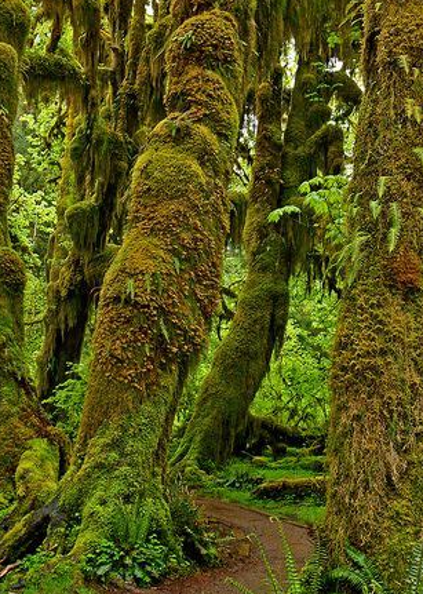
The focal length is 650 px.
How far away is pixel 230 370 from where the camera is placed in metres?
14.2

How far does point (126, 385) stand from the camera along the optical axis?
7079 mm

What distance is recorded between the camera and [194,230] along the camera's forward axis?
7896mm

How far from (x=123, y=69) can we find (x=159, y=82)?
612 cm

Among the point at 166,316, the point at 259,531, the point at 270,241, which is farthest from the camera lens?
the point at 270,241

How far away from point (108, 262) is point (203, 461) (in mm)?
5185

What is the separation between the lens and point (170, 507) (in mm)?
6954

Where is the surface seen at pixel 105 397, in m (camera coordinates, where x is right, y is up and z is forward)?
(-1.17, -1.11, 7.09)

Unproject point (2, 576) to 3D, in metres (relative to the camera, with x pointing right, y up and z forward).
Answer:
(-1.93, -2.58, 5.85)

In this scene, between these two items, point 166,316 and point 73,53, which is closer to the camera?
point 166,316

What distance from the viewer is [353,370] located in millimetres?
4398

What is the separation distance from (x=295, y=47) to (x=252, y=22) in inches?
219

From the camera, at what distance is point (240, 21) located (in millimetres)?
9449

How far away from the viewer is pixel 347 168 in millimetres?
16102

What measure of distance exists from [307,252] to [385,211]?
1084cm

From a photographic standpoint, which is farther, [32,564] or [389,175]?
[32,564]

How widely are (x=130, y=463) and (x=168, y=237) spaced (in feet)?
8.78

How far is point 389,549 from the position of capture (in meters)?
3.92

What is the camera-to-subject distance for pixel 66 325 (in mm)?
15914

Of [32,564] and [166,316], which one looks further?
[166,316]

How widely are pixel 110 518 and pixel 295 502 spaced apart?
584 centimetres

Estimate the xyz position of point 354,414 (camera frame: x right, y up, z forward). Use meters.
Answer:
(0.94, -0.77, 4.29)

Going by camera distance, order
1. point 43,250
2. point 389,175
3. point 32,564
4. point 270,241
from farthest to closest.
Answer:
point 43,250
point 270,241
point 32,564
point 389,175
